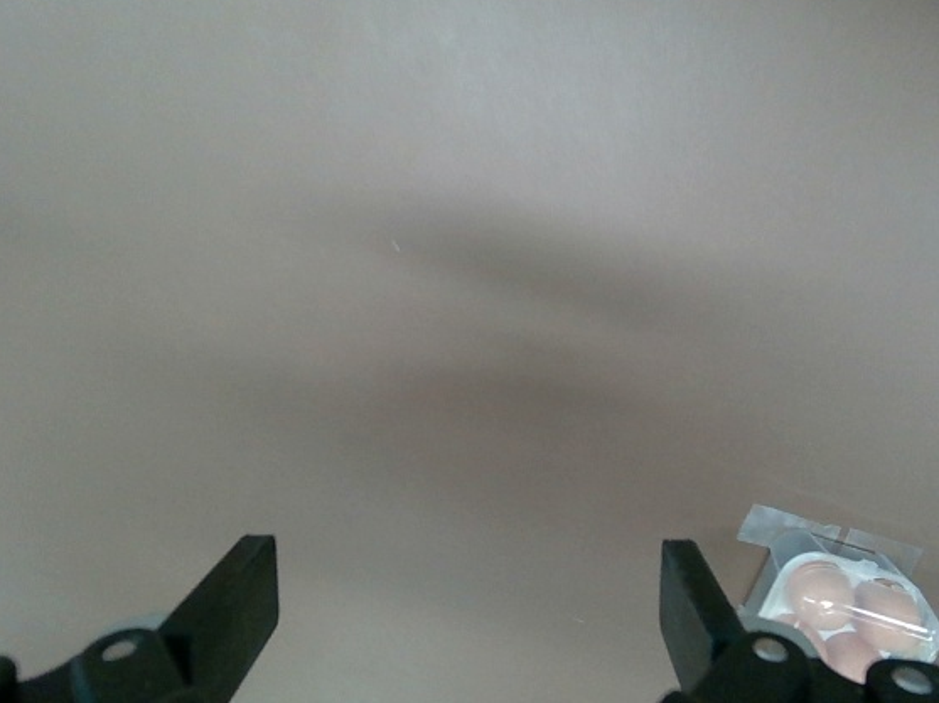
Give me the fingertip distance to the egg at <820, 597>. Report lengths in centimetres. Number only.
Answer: 36.3
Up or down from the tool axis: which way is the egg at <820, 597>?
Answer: down
